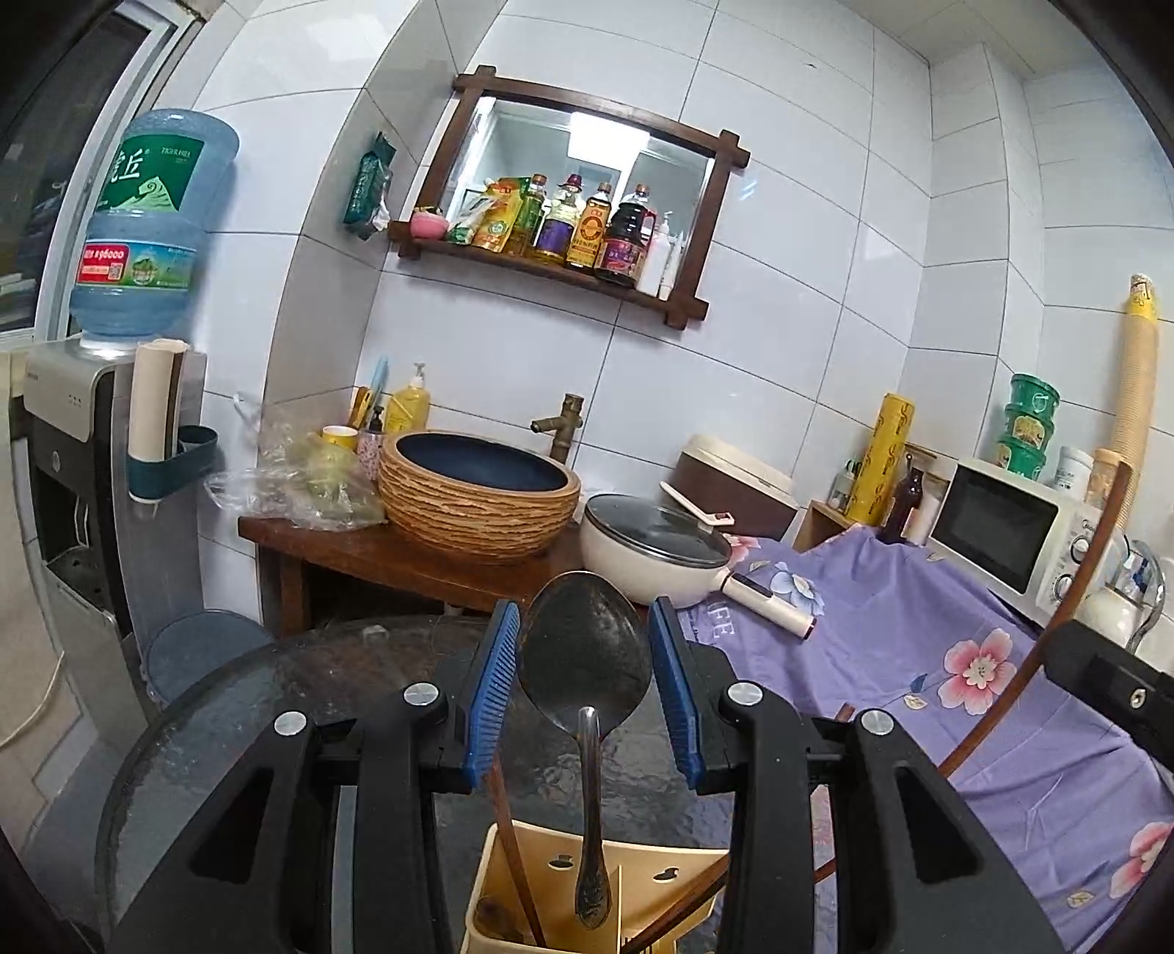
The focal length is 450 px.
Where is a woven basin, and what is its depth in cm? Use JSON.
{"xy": [495, 501], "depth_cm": 67.6}
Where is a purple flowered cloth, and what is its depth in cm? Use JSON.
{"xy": [910, 637], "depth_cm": 68.8}
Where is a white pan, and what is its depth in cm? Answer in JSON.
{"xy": [654, 551], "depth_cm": 70.5}
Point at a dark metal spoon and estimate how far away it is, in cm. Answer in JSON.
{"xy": [585, 660], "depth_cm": 10.7}
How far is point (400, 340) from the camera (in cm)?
98.6
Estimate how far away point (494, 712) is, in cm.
8.5
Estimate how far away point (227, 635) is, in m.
0.637
